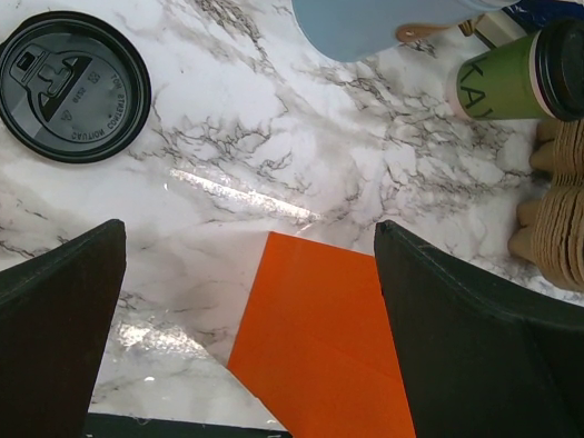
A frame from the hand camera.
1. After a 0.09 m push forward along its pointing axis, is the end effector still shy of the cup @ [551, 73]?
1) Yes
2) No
1
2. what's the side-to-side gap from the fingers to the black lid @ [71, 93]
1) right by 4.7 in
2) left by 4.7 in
2
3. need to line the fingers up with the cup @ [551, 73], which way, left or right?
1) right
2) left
1
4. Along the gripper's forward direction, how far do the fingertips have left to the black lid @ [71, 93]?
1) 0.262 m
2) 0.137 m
2
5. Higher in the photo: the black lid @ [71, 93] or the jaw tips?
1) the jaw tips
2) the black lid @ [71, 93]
2
